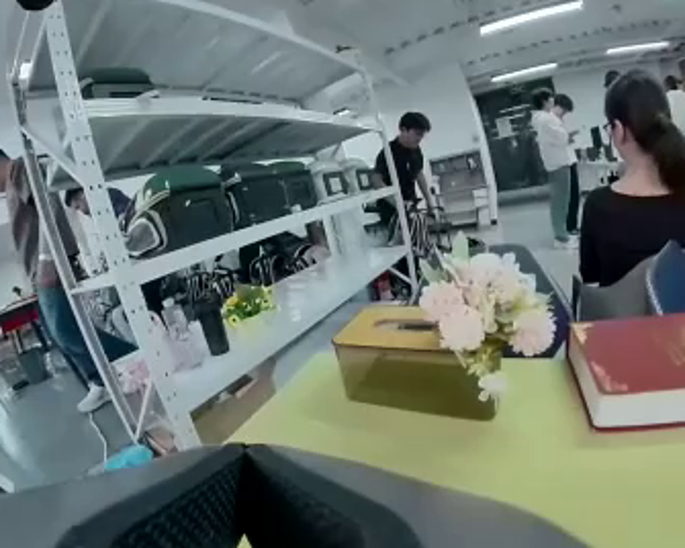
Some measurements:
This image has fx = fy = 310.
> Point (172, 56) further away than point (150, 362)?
Yes
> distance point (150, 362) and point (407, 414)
Approximately 0.595 m
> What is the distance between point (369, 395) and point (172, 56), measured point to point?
Approximately 1.483 m
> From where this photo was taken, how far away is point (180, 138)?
Approximately 0.994 m
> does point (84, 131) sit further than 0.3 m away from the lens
Yes
